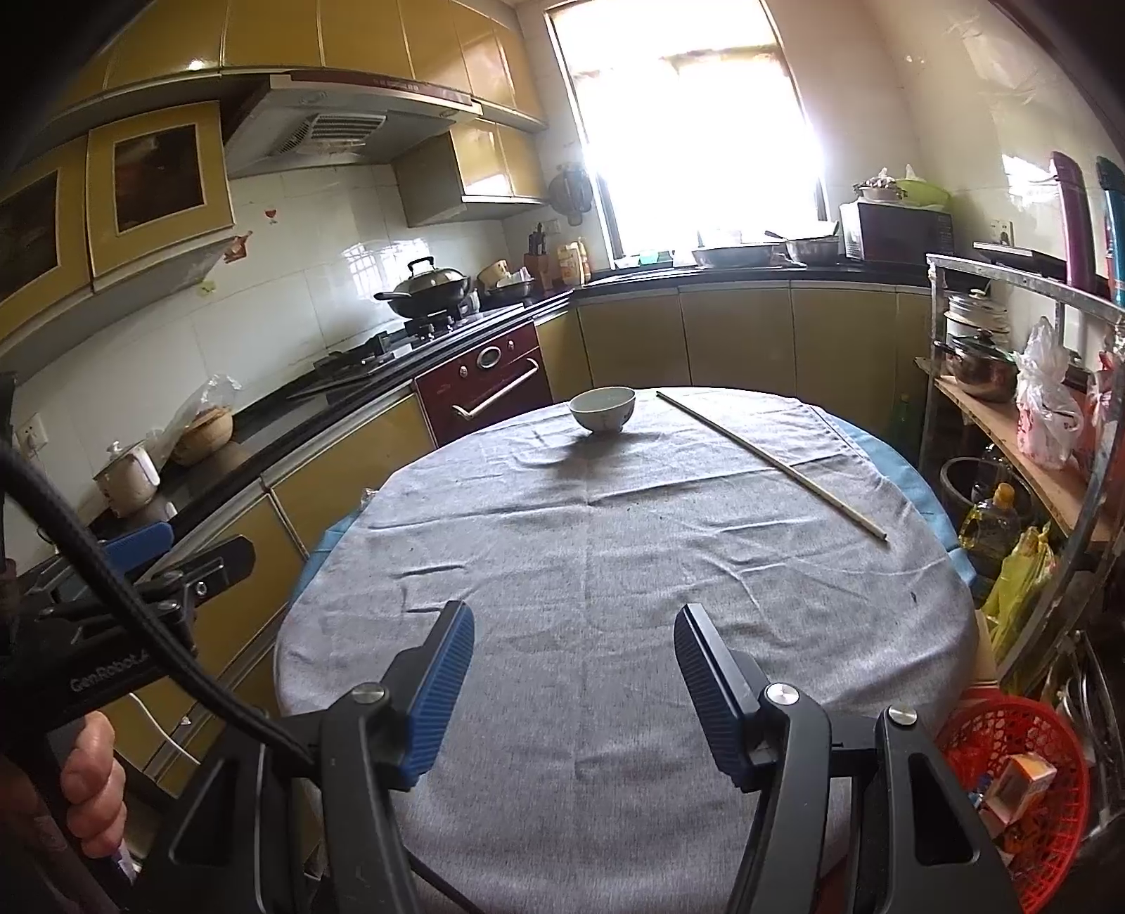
From this photo, how wide is the white bowl at (603, 408)? No need to be exact. Write numbers in words.
Eleven centimetres.

Which is farther out, the white bowl at (603, 408) or the grey cloth at (598, 563)?
The white bowl.

How far is the long thin stick at (770, 461) from me, looking through this camera? No need to be exact. Write numbers in words.
Fifty-four centimetres.

